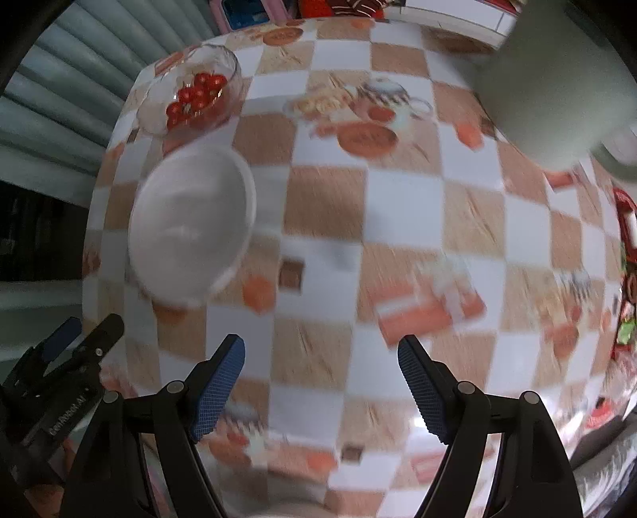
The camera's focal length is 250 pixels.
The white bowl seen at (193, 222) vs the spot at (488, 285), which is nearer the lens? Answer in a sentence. That's the spot at (488, 285).
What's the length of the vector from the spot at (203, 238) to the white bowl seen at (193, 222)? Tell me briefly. Straight line: 1.7 cm.
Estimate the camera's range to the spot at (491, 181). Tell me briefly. Depth: 14.6 cm.
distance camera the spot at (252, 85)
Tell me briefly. Roughly 17.7 cm from the viewpoint.
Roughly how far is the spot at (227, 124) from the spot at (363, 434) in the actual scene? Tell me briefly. Approximately 28.0 cm.
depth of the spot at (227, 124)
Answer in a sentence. That's 17.8 cm.
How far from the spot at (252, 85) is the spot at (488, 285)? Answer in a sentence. My estimate is 26.3 cm.
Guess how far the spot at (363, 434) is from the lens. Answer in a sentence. I'd say 15.5 cm.
